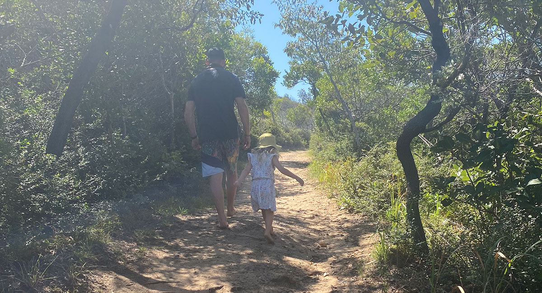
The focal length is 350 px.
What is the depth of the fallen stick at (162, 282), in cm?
276.8
